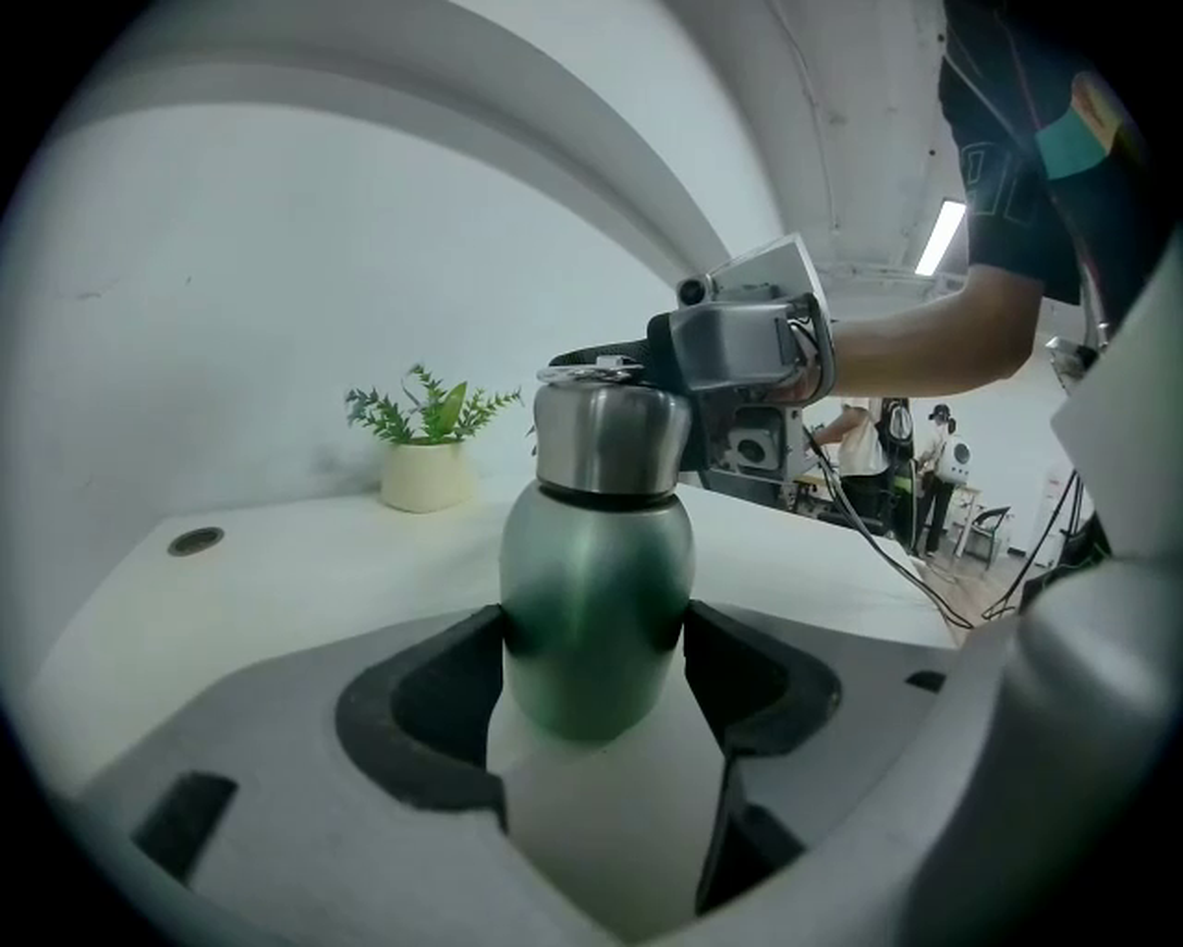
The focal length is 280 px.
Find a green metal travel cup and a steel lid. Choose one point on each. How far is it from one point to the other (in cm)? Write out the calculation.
Green metal travel cup: at (596, 613), depth ≈ 6.8 cm
Steel lid: at (609, 435), depth ≈ 6.6 cm
Difference in the image plane ≈ 4.6 cm
Depth difference = 6.8 - 6.6 = 0.2 cm
Total distance = √(difference in the image plane² + depth difference²) = √(4.6² + 0.2²) = 4.6 cm
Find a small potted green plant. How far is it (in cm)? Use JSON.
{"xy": [427, 461], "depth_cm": 28.8}
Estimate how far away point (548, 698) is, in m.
0.076
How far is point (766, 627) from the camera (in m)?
0.061
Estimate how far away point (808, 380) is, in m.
0.125
